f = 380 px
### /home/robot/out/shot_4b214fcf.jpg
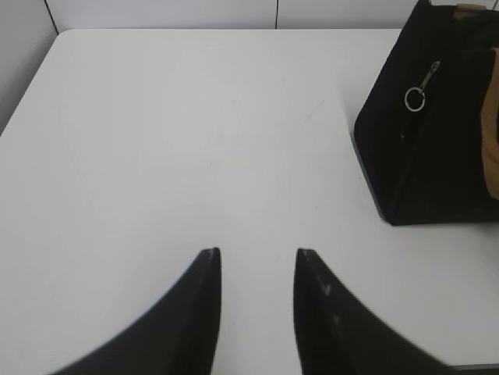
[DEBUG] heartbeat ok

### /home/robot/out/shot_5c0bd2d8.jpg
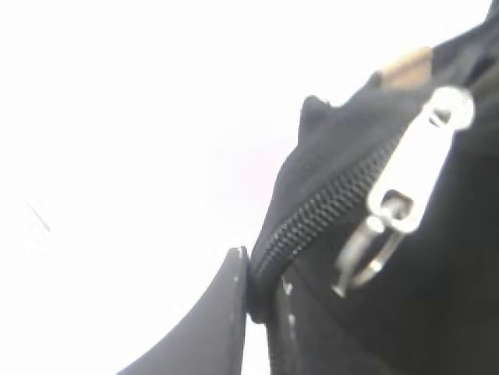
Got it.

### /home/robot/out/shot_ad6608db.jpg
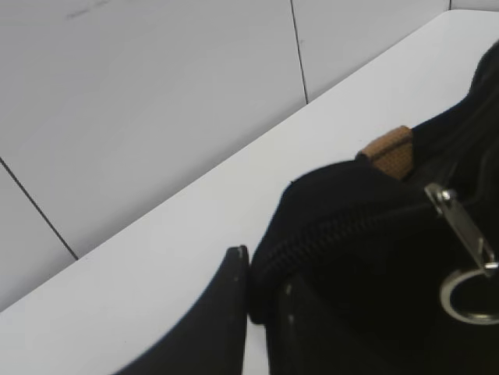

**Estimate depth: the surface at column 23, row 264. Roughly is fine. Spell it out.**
thirty-five centimetres

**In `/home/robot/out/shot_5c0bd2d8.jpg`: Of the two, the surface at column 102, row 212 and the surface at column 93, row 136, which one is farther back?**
the surface at column 93, row 136

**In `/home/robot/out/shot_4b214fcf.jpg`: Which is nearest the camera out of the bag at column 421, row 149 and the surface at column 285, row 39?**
the bag at column 421, row 149

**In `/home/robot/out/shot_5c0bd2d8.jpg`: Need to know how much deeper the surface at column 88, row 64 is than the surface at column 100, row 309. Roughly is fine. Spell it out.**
thirteen centimetres

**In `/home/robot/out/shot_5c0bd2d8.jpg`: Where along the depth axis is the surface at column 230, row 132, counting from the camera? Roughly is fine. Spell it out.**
thirty-three centimetres

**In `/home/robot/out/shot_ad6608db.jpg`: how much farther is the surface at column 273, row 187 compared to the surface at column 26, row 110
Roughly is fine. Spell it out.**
six centimetres

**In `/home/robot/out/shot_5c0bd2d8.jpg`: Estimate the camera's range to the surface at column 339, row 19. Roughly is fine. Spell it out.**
forty-nine centimetres

